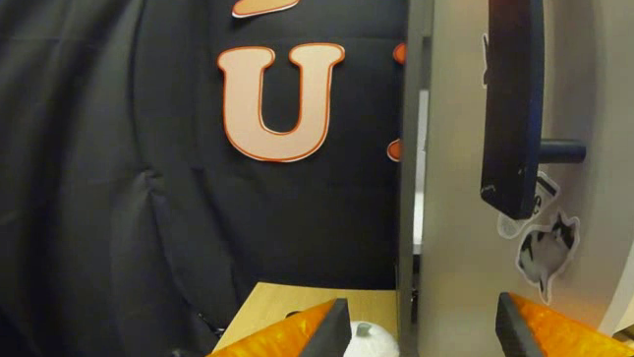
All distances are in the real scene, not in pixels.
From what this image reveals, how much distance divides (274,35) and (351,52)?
0.658 ft

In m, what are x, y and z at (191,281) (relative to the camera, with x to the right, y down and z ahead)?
(-0.406, 0.345, 0.860)

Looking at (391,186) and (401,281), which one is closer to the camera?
(401,281)

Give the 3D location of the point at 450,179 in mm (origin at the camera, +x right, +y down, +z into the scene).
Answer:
(115, 2, 253)

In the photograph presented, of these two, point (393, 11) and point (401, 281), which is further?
point (393, 11)

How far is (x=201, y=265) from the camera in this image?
86.1cm

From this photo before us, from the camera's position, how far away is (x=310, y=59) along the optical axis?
2.207 feet

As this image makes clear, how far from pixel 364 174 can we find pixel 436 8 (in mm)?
489

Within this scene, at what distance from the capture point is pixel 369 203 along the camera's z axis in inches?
28.74

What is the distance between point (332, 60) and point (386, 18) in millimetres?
167

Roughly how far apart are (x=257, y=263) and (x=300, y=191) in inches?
11.08

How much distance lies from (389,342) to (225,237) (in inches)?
22.61

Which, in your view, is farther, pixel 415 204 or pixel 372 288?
pixel 372 288

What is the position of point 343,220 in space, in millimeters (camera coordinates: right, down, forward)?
(61, 116, 755)

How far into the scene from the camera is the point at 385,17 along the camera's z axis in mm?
618

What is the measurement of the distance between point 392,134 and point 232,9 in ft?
1.848

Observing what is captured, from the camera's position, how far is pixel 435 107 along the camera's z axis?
0.928 feet

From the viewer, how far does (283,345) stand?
10.7 cm

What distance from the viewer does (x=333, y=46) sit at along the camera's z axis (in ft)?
2.144

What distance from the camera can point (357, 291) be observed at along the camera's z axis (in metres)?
0.777

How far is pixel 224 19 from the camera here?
2.323 ft
